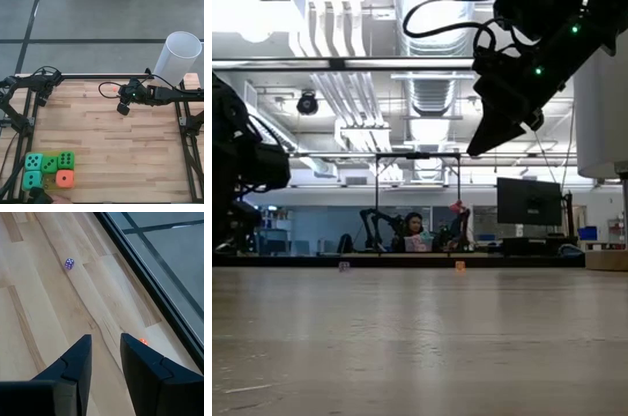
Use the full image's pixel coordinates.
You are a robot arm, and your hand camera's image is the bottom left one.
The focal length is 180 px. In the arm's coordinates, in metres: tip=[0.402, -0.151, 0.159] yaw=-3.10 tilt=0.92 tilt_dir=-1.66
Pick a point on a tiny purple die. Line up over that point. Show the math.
Tiny purple die: at (69, 264)
Where the gripper would land: (78, 390)
Error right in the image ≈ -0.027 m
Error up in the image ≈ 0.212 m
Image right, in the arm's axes = (cos(yaw), sin(yaw)) = (cos(-3.10), sin(-3.10)) = (-0.999, -0.042)
Image up, in the arm's axes = (-sin(yaw), cos(yaw)) = (0.042, -0.999)
Move = error right × image right + error up × image up = -0.027 × (-0.999, -0.042) + 0.212 × (0.042, -0.999) = (0.036, -0.211) m
Goal = tip + move = (0.402, -0.151) + (0.036, -0.211) = (0.438, -0.362) m
Length of the move = √(0.036² + (-0.211)²) = 0.214 m
Already lined up (within 0.02 m)? 0.214 ≥ 0.02, so no
